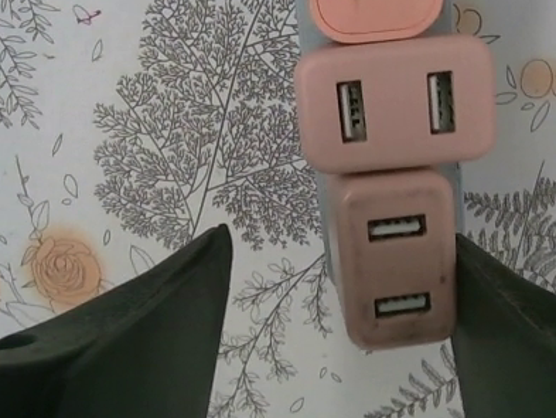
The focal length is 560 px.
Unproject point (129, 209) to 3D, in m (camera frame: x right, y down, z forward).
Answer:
(-0.053, 0.000, 0.208)

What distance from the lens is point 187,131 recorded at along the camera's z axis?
19.6 cm

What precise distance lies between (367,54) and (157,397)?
0.235 feet

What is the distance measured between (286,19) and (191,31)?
3.2 centimetres

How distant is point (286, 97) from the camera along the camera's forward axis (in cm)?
18.8

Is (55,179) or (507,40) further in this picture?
(55,179)

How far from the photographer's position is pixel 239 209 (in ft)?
0.664

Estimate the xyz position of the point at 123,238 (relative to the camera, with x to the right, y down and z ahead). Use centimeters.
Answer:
(-5.6, 1.0, 21.2)

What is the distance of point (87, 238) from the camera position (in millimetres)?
213

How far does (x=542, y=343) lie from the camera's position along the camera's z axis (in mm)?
73

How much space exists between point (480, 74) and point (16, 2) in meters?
0.159

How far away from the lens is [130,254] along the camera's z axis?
21.3cm

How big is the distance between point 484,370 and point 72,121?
0.160 metres

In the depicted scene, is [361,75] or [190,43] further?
[190,43]

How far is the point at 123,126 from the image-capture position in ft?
0.652

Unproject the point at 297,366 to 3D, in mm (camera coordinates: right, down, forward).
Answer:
(8, 60, 219)

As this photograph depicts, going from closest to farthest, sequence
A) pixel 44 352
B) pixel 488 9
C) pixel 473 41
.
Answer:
pixel 44 352 < pixel 473 41 < pixel 488 9

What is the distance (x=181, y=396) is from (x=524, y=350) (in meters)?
0.062

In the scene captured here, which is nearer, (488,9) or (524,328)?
(524,328)

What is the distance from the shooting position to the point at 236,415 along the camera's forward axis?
0.229 meters

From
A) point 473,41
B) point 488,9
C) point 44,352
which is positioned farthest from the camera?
point 488,9

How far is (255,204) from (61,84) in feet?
0.256

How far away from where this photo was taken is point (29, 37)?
19.4cm
